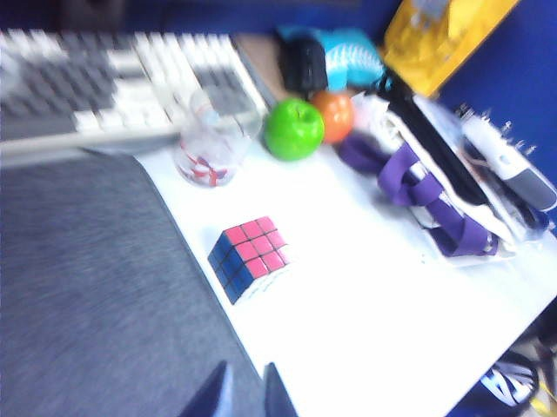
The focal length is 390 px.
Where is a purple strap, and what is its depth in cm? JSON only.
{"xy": [459, 234], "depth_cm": 54.4}
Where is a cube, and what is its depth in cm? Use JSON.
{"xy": [248, 252], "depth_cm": 36.1}
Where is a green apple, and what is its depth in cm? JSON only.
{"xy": [294, 129], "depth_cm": 49.8}
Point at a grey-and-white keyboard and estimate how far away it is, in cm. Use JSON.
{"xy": [78, 90], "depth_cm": 40.6}
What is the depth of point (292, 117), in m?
0.501
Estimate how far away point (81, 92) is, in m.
0.407
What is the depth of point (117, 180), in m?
0.388
